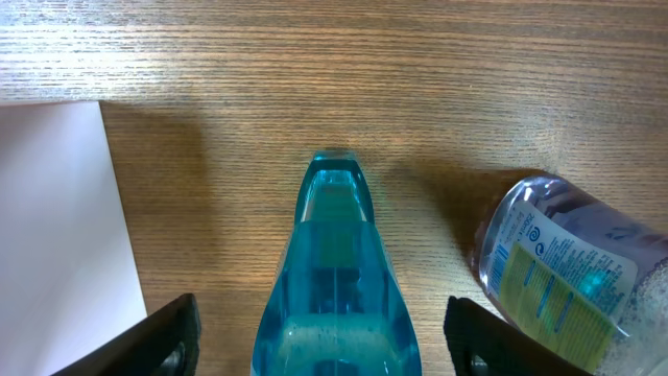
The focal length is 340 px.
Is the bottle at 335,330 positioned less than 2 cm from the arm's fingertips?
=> No.
